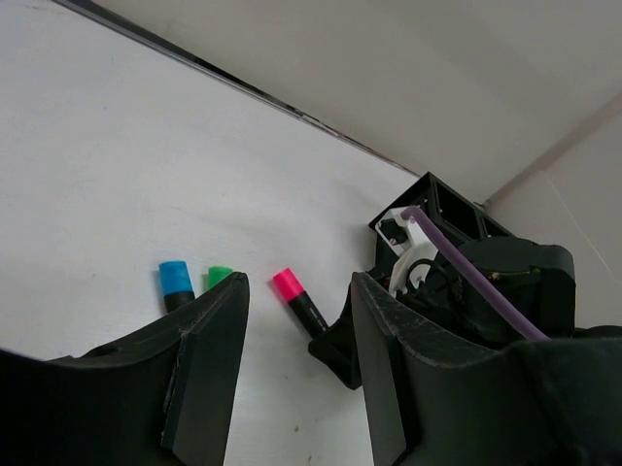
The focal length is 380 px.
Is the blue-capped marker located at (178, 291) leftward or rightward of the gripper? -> left
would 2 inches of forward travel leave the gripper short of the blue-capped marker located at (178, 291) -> Yes.
